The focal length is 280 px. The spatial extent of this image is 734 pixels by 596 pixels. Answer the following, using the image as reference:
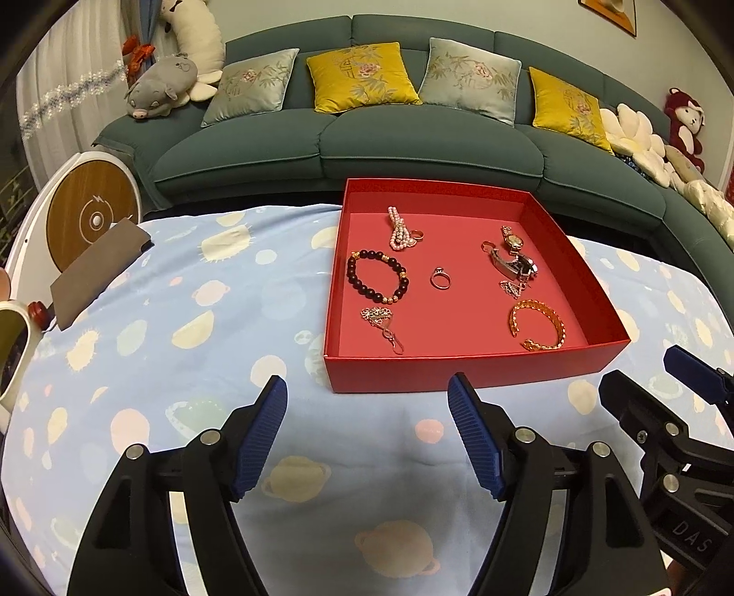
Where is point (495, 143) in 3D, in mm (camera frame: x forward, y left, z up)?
(697, -385, 501)

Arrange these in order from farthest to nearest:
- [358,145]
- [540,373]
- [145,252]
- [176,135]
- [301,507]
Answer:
[176,135], [358,145], [145,252], [540,373], [301,507]

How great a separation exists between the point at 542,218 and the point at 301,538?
15.15 inches

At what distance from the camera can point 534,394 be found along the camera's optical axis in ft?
0.610

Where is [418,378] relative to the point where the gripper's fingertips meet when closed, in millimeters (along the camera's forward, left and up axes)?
(43, -32, -10)

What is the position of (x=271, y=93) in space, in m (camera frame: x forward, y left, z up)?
(0.877, 0.401, 0.885)

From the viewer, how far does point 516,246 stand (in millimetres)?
287

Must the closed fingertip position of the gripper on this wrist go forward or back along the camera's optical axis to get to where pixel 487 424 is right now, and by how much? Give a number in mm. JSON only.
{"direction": "back", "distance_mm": 53}

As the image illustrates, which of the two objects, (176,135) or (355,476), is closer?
(355,476)

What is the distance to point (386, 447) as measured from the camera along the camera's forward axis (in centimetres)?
16.9

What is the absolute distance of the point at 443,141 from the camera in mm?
701

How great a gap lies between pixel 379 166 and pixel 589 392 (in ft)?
2.506

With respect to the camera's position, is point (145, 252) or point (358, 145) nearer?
point (145, 252)

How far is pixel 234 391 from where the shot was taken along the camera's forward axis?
19.3cm

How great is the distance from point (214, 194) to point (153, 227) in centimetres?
60.7

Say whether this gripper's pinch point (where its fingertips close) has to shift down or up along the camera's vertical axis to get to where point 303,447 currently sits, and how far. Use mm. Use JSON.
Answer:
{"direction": "down", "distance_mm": 57}

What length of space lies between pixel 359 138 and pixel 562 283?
0.700m

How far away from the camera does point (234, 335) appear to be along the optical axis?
0.740 feet

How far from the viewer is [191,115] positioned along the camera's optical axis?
88.9 centimetres

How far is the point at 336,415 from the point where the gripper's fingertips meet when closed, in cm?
6.9

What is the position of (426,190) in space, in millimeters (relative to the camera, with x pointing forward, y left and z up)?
(316, -69, 142)

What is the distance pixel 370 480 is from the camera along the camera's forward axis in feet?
0.505

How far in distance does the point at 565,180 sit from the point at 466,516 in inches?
37.44

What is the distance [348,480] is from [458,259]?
235mm

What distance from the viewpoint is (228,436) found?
7.2cm

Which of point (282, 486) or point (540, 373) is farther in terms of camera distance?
point (540, 373)

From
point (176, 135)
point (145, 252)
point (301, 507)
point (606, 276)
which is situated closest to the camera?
point (301, 507)
